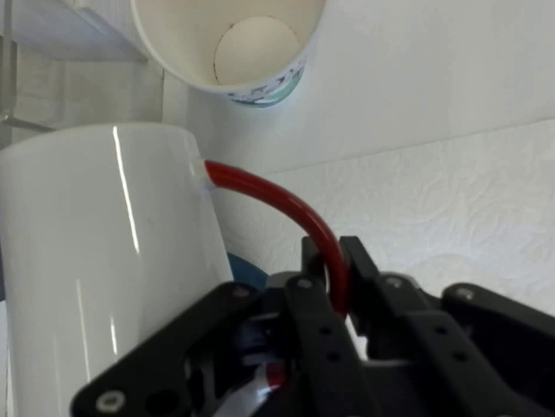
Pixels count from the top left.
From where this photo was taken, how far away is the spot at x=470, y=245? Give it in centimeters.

Its depth is about 29.1 centimeters.

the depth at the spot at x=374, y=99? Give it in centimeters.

Looks like 29.6 centimeters.

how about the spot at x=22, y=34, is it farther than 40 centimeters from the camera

No

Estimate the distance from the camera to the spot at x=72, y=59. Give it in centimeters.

Estimated at 31.0 centimeters.

